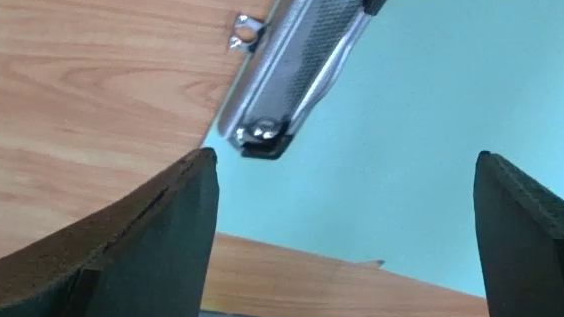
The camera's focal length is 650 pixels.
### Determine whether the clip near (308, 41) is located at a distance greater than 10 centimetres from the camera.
yes

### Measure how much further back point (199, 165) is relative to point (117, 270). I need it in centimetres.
4.5 centimetres farther.

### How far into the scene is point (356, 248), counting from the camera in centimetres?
The depth is 32.0 centimetres.

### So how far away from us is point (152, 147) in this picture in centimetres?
27.3 centimetres.

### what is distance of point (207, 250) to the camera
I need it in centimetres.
I'd estimate 14.3 centimetres.

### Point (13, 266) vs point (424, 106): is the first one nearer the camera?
yes

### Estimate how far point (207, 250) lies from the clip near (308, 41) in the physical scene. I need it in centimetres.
I get 10.1 centimetres.

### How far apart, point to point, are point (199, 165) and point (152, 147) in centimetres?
14.5 centimetres or so.

